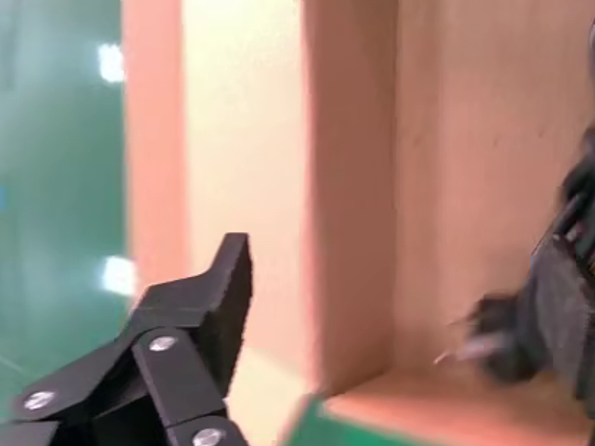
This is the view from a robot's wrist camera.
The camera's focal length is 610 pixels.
Operator: What depth does the camera see the surface at (459,201) at?
a: 32 in b: 10 in c: 6 in d: 18 in
Robot: b: 10 in
Operator: From the camera, how far is the surface at (510,189)?
a: 3 in b: 5 in c: 17 in d: 9 in
Robot: d: 9 in
Operator: How far off is the surface at (483,173) from whoever took this picture?
a: 5 in b: 10 in
Robot: b: 10 in
Operator: Range to the surface at (529,18)?
a: 9 in b: 19 in
Robot: a: 9 in
Operator: Give the 3D distance separating the surface at (537,132) and the surface at (483,173). No need to be exact.
Robot: 1 in
Operator: Depth of the surface at (537,132) from the viewer?
a: 19 in b: 9 in c: 39 in
Robot: b: 9 in
